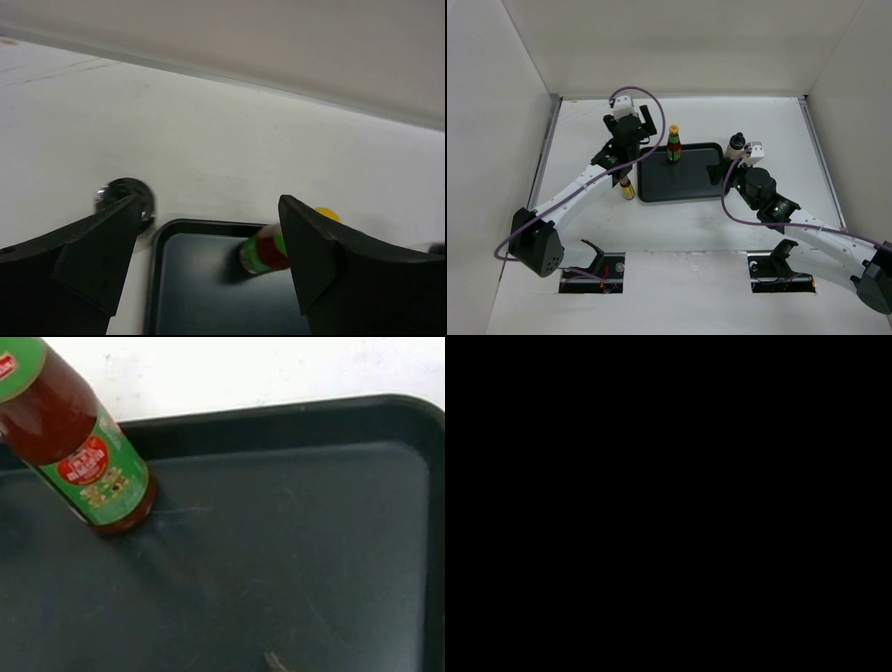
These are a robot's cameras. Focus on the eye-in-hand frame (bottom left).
Work out whether pixel (143, 386) or the sauce bottle at (43, 392) is the more distant one.
Pixel (143, 386), by depth.

Is the tray at (244, 617) set back farther from the camera than pixel (10, 369)?
yes

Pixel (355, 447) — depth?
37.0 cm.

What's the distance to pixel (432, 555) from the camera position?
Looks like 32.3 cm.

